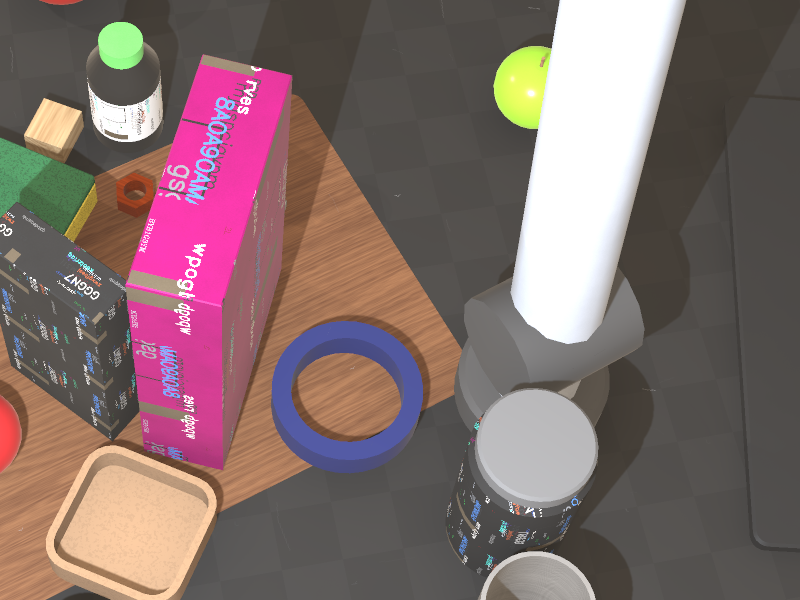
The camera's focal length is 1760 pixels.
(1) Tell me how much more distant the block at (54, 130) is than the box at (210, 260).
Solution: approx. 287 mm
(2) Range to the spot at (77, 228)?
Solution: approx. 1230 mm
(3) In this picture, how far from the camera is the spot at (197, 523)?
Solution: approx. 1148 mm
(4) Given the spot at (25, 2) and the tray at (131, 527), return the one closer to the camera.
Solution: the tray at (131, 527)
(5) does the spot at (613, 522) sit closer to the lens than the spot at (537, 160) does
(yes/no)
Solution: no
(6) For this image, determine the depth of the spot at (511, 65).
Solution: approx. 1277 mm
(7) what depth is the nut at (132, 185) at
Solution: approx. 1253 mm
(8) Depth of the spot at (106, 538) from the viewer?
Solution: approx. 1138 mm
